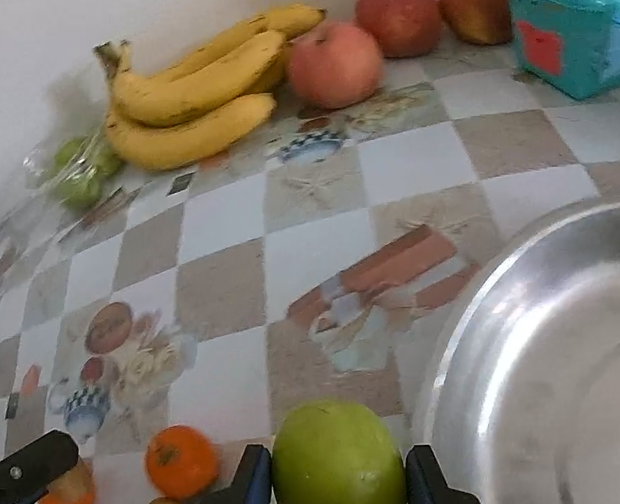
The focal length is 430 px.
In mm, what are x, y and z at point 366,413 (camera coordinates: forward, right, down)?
(110, 15, 44)

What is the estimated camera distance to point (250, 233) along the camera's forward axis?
0.270 meters

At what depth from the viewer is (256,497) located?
3.56 inches

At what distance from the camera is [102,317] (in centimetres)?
29.0

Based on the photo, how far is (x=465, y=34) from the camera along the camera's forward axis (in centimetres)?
31.7

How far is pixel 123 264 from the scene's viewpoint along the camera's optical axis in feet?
1.018

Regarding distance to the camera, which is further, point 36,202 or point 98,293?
point 36,202

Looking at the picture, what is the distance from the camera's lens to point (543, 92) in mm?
261

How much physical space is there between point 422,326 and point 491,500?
3.41 inches

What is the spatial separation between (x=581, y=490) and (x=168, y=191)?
343 mm

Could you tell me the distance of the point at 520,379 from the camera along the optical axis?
160 millimetres

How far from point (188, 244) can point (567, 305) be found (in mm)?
234

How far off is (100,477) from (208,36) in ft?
1.332

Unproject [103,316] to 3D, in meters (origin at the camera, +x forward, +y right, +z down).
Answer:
(0.290, -0.154, 0.041)

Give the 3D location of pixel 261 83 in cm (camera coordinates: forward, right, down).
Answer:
(33.5, -4.1, -14.1)

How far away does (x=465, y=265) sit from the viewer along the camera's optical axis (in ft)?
0.667

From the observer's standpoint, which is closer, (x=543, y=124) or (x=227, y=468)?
(x=227, y=468)

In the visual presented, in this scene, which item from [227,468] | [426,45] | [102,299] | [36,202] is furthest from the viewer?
[36,202]

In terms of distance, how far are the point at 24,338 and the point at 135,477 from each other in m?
0.209

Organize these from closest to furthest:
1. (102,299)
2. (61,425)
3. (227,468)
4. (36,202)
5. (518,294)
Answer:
(518,294)
(227,468)
(61,425)
(102,299)
(36,202)

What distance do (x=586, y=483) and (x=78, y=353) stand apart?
0.328 metres

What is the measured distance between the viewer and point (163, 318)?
26.2cm
